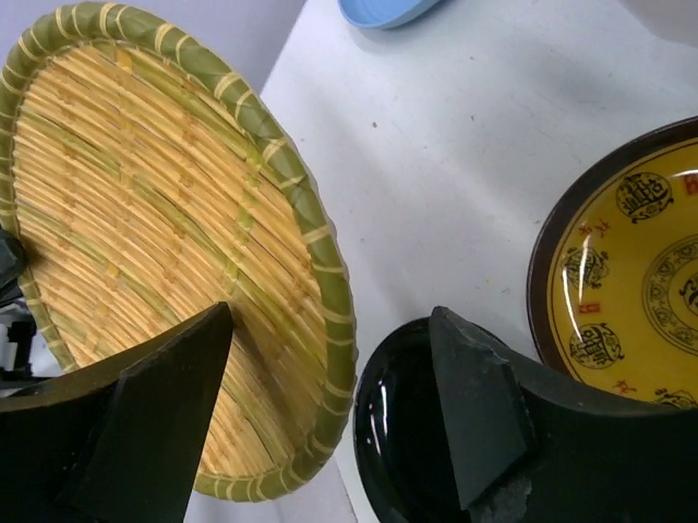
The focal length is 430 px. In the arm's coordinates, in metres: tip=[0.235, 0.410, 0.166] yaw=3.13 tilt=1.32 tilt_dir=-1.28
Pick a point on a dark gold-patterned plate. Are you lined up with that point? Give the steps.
Dark gold-patterned plate: at (614, 267)
Where the gripper would land if it went straight down: (530, 347)
Offset right in the image ≈ 0.050 m
Offset up in the image ≈ 0.036 m
Image right, in the arm's axes = (cos(yaw), sin(yaw)) = (cos(3.13), sin(3.13)) = (-1.000, 0.012)
Image up, in the arm's axes = (-sin(yaw), cos(yaw)) = (-0.012, -1.000)
Move = offset right · image right + offset up · image up = 0.050 · (-1.000, 0.012) + 0.036 · (-0.012, -1.000) = (-0.050, -0.035) m
Goal = tip + move = (0.235, 0.410) + (-0.050, -0.035) = (0.185, 0.375) m
Length of the move = √((-0.050)² + (-0.035)²) = 0.061 m
Lined up (within 0.02 m)? 0.061 ≥ 0.02, so no
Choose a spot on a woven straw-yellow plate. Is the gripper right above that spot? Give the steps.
Woven straw-yellow plate: at (158, 198)
Where the gripper would land if it went straight down: (530, 347)
Offset right in the image ≈ -0.028 m
Offset up in the image ≈ 0.037 m
Image right, in the arm's axes = (cos(yaw), sin(yaw)) = (cos(3.13), sin(3.13)) = (-1.000, 0.012)
Image up, in the arm's axes = (-sin(yaw), cos(yaw)) = (-0.012, -1.000)
Move = offset right · image right + offset up · image up = -0.028 · (-1.000, 0.012) + 0.037 · (-0.012, -1.000) = (0.028, -0.037) m
Goal = tip + move = (0.235, 0.410) + (0.028, -0.037) = (0.263, 0.373) m
Length of the move = √(0.028² + (-0.037)²) = 0.046 m
Lined up (within 0.02 m)? 0.046 ≥ 0.02, so no
